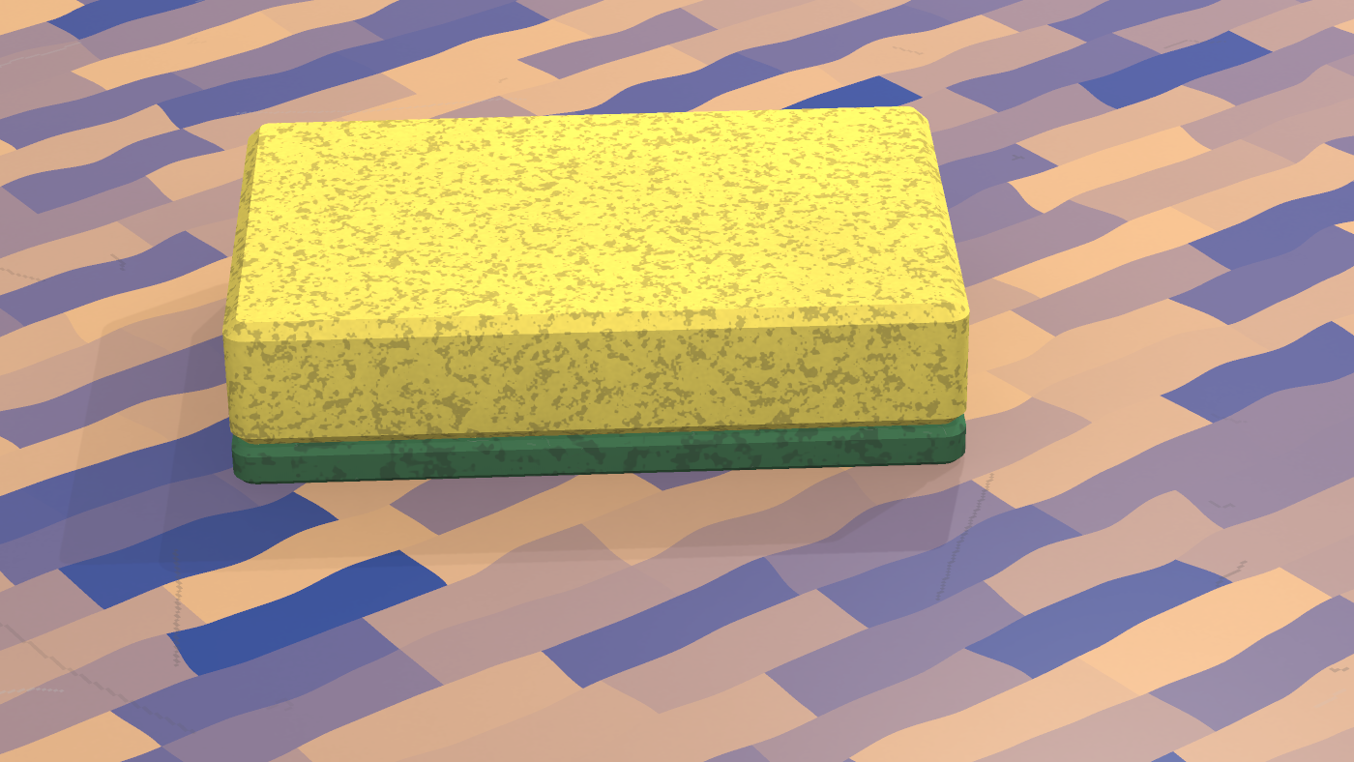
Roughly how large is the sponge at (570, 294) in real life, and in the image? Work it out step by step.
Actual span ~ 10.3 cm
Endpoints: (225, 304), (962, 283)
Span in pixels = sqrt((962 - 225)**2 + (304 - 283)**2) = 737 px
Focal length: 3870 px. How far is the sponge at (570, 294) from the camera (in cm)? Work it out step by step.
Depth = focal length * actual span / span in pixels = 3870 * 10.3 / 737 = 54.1 cm
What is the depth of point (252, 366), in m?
0.537
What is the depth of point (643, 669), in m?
0.505
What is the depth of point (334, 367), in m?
0.537
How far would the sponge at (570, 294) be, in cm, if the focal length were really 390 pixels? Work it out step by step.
Depth = focal length * actual span / span in pixels = 390 * 10.3 / 737 = 5.5 cm
